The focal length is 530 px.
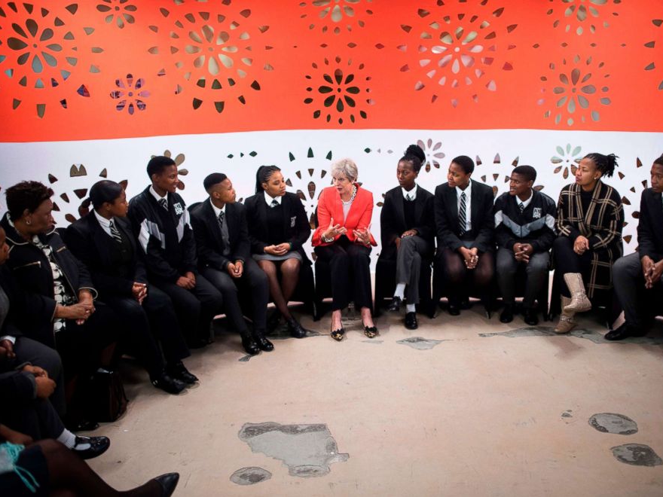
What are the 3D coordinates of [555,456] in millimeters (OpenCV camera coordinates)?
(1008, 937, 2356)

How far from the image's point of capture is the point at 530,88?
4.90 metres

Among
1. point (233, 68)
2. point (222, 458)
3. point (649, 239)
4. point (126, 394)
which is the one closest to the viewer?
point (222, 458)

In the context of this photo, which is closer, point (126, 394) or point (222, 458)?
point (222, 458)

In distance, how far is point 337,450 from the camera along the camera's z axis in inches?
97.4

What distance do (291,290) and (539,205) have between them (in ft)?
6.69

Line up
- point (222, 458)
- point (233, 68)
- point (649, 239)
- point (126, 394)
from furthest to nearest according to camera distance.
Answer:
point (233, 68), point (649, 239), point (126, 394), point (222, 458)

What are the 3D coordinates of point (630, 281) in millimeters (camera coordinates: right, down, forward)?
(2101, 231, 3668)

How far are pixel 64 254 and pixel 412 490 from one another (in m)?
2.16

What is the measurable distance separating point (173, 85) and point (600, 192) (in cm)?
357

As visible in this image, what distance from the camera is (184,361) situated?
3.58 meters

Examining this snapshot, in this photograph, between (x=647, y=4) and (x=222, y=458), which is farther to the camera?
(x=647, y=4)

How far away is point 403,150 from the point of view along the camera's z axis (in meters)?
4.99

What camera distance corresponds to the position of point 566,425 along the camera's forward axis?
2.61 m

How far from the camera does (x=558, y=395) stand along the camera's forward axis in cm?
292

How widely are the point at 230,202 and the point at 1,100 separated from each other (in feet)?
6.59

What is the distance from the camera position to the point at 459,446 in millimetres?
2469

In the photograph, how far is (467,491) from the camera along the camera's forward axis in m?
2.14

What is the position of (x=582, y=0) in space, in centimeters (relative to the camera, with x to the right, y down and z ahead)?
(230, -228, 480)

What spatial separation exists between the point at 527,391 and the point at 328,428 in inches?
46.1

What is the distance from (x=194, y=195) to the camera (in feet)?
15.7

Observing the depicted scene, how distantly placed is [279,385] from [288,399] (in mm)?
188

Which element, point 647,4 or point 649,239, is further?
point 647,4
